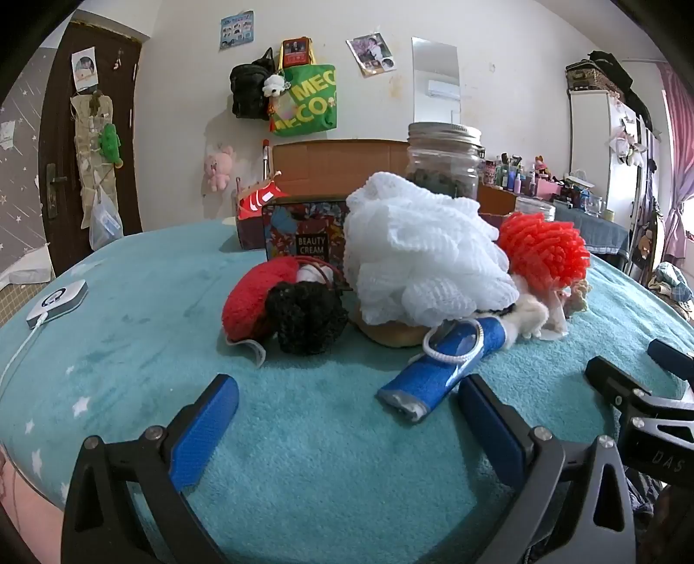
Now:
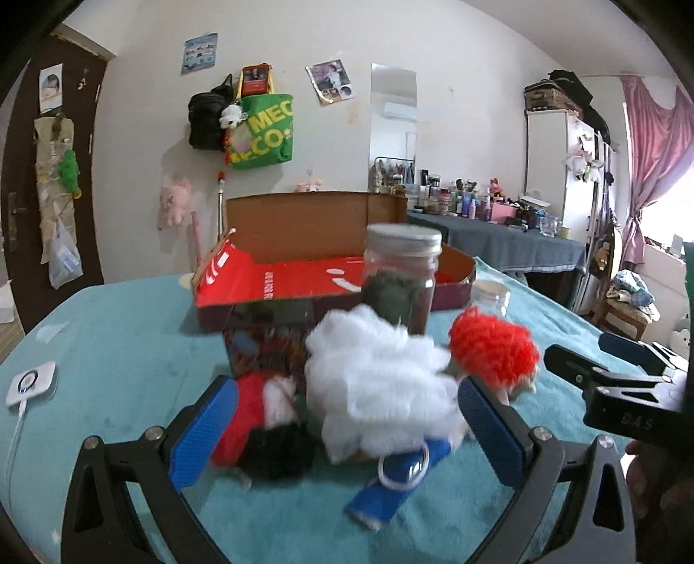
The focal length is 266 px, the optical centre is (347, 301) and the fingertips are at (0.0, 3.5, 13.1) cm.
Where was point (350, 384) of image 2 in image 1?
[391, 210]
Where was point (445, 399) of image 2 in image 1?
[497, 265]
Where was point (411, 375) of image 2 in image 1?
[458, 215]
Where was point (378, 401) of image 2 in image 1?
[422, 232]
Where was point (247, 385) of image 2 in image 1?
[279, 261]
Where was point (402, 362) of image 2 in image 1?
[447, 207]
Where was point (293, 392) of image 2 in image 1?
[330, 276]
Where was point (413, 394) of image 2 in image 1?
[461, 238]
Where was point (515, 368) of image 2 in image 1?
[566, 265]
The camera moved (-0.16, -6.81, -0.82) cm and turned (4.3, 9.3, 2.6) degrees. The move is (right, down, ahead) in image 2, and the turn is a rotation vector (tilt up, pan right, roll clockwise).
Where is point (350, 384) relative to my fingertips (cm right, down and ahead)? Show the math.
In image 1: (391, 210)
Lens distortion: small
With the camera's turn undone = (391, 210) rotated by (-4.3, -9.3, -2.6) degrees = (343, 232)
Parallax in y = 232 - 384 = -152 px
Pixels from centre = 232 - 301 = -69 px
Depth = (focal length × move down - pixels from centre × move ahead) / parallax = (266 × (-6.81) - (-69) × (-0.82)) / (-152) = (-1811.46 - 56.58) / (-152) = -1868.04 / (-152) = 12.3 cm
Right of the camera ≈ 0.1 cm
Down from the camera ≈ 4.0 cm
From the fingertips = (right, down, depth) - fingertips = (0.1, 4.0, 12.3) - (0.0, 3.5, 13.1) = (0.1, 0.5, -0.8) cm
Between the fingers? yes
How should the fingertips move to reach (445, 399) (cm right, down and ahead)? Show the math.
In image 1: (497, 265)
Lens distortion: too large to triangulate
Estimated depth ≈ 13.8 cm
Right of the camera ≈ 5.6 cm
Down from the camera ≈ 5.7 cm
From the fingertips = (right, down, depth) - fingertips = (5.6, 5.7, 13.8) - (0.0, 3.5, 13.1) = (5.6, 2.2, 0.7) cm
Between the fingers? no
